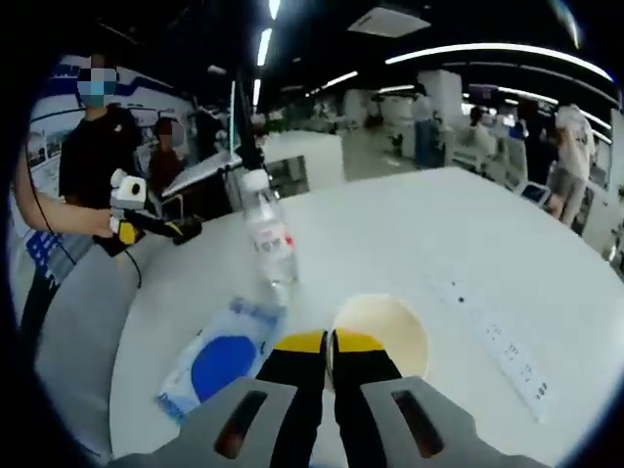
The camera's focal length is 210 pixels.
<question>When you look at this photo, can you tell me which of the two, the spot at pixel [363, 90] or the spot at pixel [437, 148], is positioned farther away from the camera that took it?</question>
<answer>The spot at pixel [363, 90] is further.</answer>
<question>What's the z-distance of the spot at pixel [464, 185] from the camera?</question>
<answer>It's 0.57m away.</answer>
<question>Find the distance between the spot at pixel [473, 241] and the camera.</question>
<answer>Roughly 0.33m.</answer>
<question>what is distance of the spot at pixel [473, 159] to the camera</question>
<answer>Maybe 1.89m.</answer>
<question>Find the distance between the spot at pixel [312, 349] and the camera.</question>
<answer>Roughly 0.09m from the viewpoint.</answer>
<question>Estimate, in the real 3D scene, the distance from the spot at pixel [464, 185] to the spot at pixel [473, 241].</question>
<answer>Just about 0.36m.</answer>
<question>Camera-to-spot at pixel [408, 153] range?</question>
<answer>3.51m or so.</answer>
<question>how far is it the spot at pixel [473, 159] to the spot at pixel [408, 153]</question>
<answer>~1.75m</answer>
